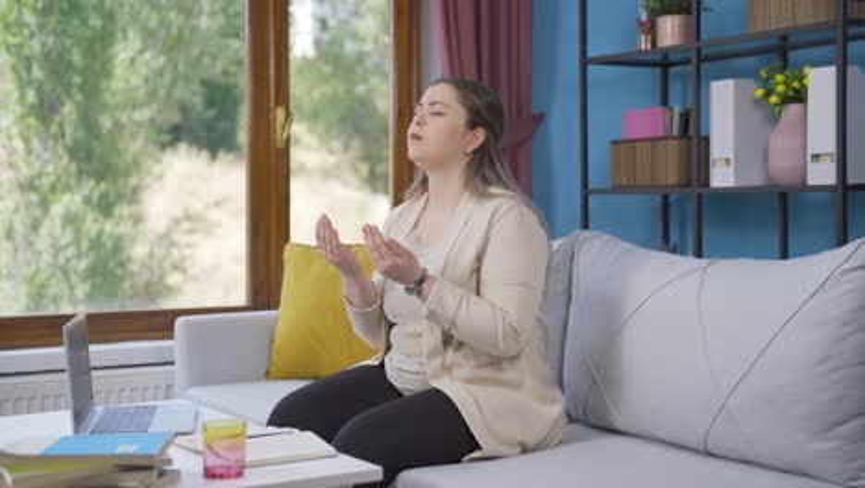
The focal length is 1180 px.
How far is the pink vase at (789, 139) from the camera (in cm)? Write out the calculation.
Edges: (787, 103), (786, 185)
Actual span ≈ 21.7 cm
Span in the image = sqrt((787 - 786)^2 + (185 - 103)^2) = 82 px
Distance = focal length * actual span / span in the image = 1180 * 21.7 / 82 = 312.3 cm
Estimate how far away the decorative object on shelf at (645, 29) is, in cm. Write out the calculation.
Edges: (643, 3), (644, 50)
Actual span ≈ 14.4 cm
Span in the image = sqrt((644 - 643)^2 + (50 - 3)^2) = 47 px
Distance = focal length * actual span / span in the image = 1180 * 14.4 / 47 = 361.5 cm
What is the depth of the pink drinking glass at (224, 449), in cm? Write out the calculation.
Edges: (224, 419), (224, 479)
Actual span ≈ 9.2 cm
Span in the image = 479 - 419 = 60 px
Distance = focal length * actual span / span in the image = 1180 * 9.2 / 60 = 180.9 cm
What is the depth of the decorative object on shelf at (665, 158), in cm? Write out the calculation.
Edges: (610, 162), (709, 160)
Actual span ≈ 29.5 cm
Span in the image = sqrt((709 - 610)^2 + (162 - 160)^2) = 99 px
Distance = focal length * actual span / span in the image = 1180 * 29.5 / 99 = 351.6 cm
